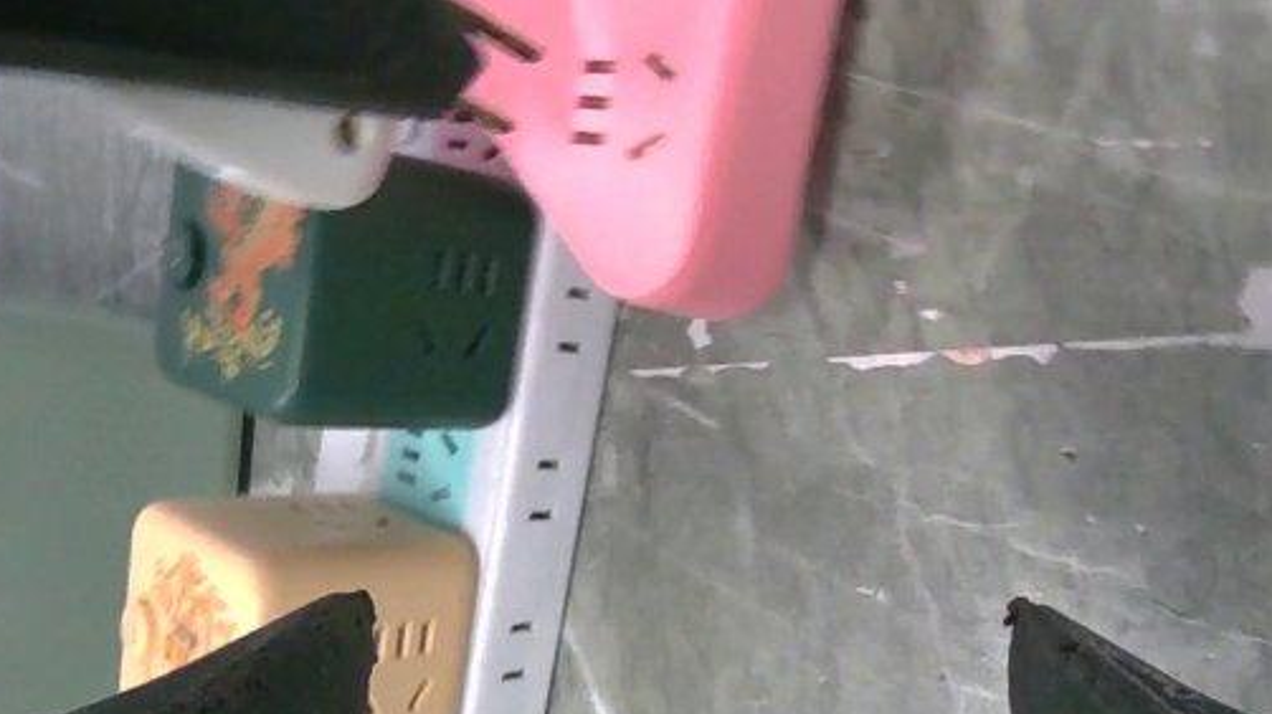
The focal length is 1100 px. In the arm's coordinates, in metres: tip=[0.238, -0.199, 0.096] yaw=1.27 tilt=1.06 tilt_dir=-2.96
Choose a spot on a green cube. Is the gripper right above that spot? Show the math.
Green cube: at (343, 315)
Spot straight below the gripper: (980, 577)
Gap right in the image ~ -0.094 m
Gap up in the image ~ 0.049 m
Image right, in the arm's axes = (cos(yaw), sin(yaw)) = (cos(1.27), sin(1.27)) = (0.296, 0.955)
Image up, in the arm's axes = (-sin(yaw), cos(yaw)) = (-0.955, 0.296)
Move = gap right * image right + gap up * image up = -0.094 * (0.296, 0.955) + 0.049 * (-0.955, 0.296) = (-0.075, -0.075) m
Target = tip + move = (0.238, -0.199) + (-0.075, -0.075) = (0.163, -0.274) m
Distance to move = sqrt((-0.075)**2 + (-0.075)**2) = 0.106 m
Lined up (within 0.02 m)? 0.106 >= 0.02, so no
